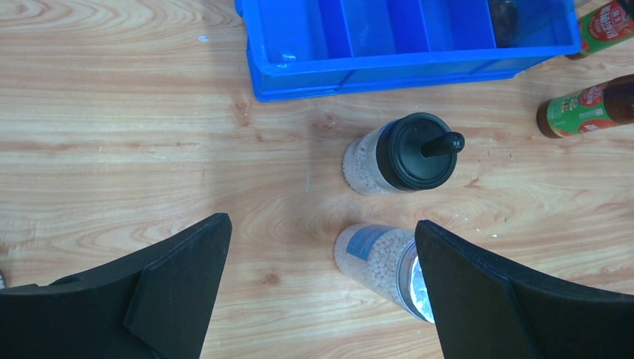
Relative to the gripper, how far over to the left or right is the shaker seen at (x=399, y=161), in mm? right by 57
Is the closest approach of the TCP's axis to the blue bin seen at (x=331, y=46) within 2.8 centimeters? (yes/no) no
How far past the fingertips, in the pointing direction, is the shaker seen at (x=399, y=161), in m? 0.089
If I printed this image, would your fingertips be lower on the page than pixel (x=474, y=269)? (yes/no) no
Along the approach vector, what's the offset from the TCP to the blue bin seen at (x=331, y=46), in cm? 24.1
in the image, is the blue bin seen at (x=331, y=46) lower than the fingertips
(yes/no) no
